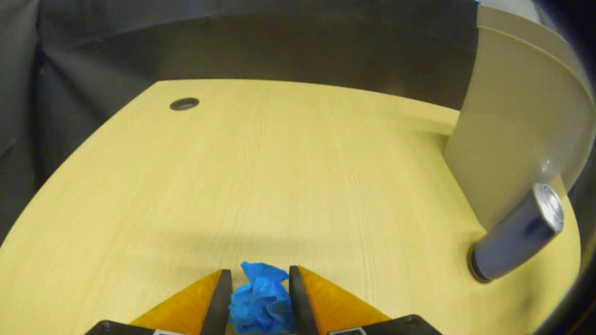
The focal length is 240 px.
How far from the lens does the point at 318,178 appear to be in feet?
0.954

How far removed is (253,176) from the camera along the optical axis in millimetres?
279

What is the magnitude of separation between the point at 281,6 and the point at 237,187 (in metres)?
0.440

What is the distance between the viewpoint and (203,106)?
0.406 metres

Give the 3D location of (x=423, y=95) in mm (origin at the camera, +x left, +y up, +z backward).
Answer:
(-345, 216, -541)

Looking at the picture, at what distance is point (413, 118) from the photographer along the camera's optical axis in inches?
18.68

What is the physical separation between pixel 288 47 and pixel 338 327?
1.798ft

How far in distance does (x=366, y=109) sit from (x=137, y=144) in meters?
0.436

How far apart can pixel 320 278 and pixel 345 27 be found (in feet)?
1.733

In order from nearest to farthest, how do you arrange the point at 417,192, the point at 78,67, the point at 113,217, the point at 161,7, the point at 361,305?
the point at 361,305, the point at 113,217, the point at 417,192, the point at 161,7, the point at 78,67

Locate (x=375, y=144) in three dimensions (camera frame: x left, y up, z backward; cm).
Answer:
(-12.7, 4.3, -37.0)

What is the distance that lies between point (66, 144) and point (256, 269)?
3.266ft

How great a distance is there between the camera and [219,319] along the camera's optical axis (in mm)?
87

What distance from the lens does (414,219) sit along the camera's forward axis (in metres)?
0.256

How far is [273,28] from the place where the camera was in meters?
0.432

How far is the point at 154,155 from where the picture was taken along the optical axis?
28.2 centimetres

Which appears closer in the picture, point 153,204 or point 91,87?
point 153,204

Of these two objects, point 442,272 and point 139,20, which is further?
point 139,20

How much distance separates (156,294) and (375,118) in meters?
0.465

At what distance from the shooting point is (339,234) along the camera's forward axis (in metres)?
0.228

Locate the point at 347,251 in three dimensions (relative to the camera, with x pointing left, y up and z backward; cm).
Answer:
(-5.1, -9.2, -21.3)

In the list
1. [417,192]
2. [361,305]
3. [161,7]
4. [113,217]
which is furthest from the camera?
[161,7]

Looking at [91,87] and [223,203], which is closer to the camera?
[223,203]
